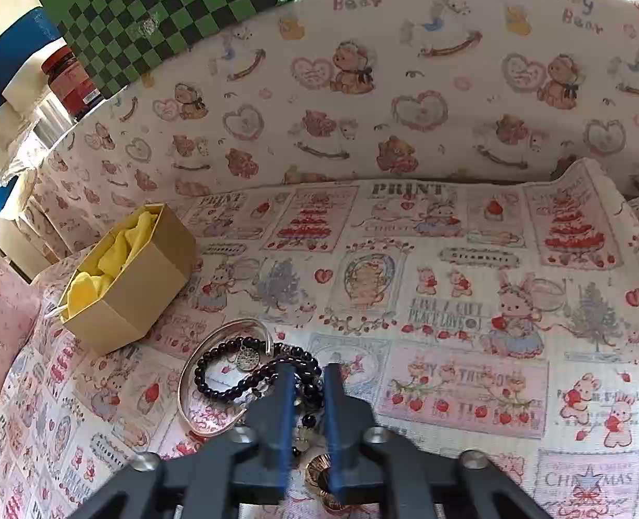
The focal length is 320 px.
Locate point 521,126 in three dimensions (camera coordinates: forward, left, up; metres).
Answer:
(0.163, -0.130, 0.089)

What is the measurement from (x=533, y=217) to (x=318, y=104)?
158 mm

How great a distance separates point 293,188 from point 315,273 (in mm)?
107

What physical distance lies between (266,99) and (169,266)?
0.14 meters

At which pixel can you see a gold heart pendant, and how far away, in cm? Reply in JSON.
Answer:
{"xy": [316, 475], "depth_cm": 10.4}

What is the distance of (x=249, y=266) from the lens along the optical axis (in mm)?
205

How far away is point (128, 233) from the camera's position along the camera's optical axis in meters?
0.25

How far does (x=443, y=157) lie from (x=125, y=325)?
0.24 metres

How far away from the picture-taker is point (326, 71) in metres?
0.18

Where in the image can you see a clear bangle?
[188, 382]

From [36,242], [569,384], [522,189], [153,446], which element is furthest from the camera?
[36,242]

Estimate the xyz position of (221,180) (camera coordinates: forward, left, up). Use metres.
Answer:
(0.290, 0.093, 0.077)

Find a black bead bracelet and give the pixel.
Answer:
(308, 397)

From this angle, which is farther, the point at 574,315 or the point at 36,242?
the point at 36,242

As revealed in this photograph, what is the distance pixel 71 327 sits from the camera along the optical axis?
167 mm

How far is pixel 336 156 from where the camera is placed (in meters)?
0.23

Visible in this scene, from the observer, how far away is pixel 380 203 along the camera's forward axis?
217 millimetres

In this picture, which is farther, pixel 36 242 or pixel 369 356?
pixel 36 242

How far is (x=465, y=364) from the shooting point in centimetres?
12.2

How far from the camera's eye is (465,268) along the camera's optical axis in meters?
0.15
